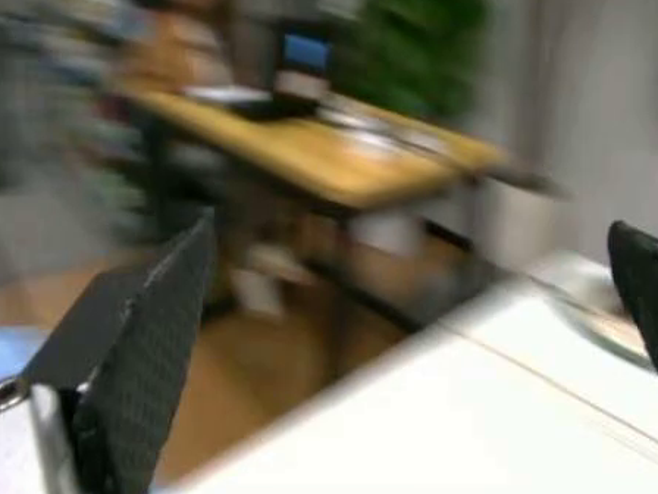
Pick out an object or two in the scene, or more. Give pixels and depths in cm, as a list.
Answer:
- desk (485, 463): 42.7 cm

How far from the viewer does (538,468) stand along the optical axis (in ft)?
1.39

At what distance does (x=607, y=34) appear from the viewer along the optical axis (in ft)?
6.98

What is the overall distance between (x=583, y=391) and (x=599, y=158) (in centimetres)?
206.5

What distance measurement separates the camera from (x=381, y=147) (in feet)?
4.62

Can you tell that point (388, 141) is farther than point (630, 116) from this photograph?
No

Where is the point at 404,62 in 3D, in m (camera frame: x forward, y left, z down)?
(2.376, -0.386, -0.705)

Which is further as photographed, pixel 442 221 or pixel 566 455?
pixel 442 221

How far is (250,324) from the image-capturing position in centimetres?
210.0

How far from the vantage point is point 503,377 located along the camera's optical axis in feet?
1.73

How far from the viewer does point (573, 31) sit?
2236mm

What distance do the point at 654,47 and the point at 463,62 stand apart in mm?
942

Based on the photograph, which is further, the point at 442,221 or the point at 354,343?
the point at 442,221

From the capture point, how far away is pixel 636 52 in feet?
6.73

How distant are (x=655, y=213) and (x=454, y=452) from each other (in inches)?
85.67

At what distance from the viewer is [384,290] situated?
2403 mm

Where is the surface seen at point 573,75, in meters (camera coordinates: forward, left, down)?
(2.269, -1.222, -0.643)

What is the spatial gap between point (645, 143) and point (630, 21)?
424mm
